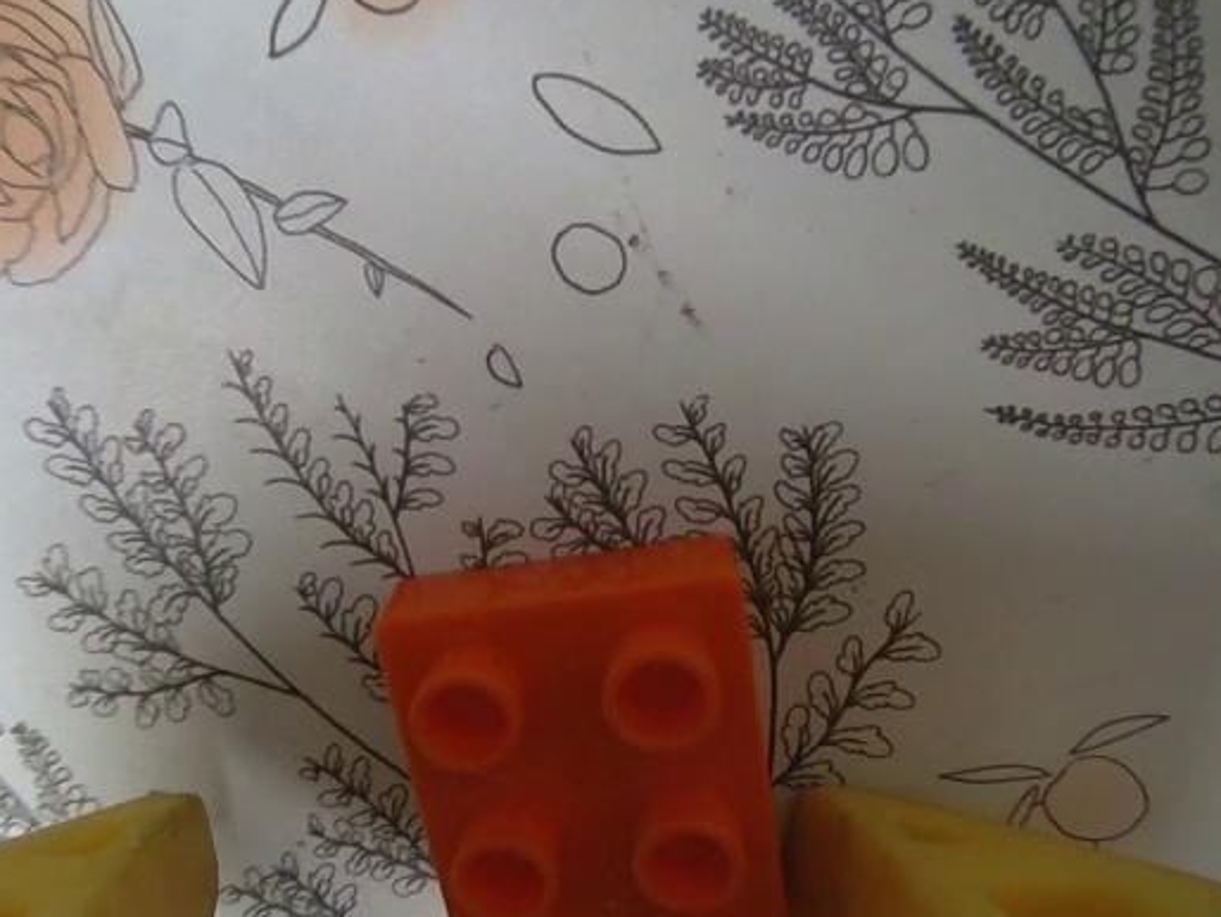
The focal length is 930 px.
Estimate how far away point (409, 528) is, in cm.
8.7
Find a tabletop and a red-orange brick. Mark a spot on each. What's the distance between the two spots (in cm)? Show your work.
Tabletop: at (870, 127), depth ~ 7.2 cm
Red-orange brick: at (604, 863), depth ~ 8.2 cm
Offset in the image plane ~ 6.5 cm
Depth offset = 8.2 - 7.2 = 1.0 cm
Distance = sqrt(offset in the image plane**2 + depth offset**2) = sqrt(6.5**2 + 1.0**2) = 6.6 cm
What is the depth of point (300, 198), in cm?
7.9
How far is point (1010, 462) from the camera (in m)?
0.078
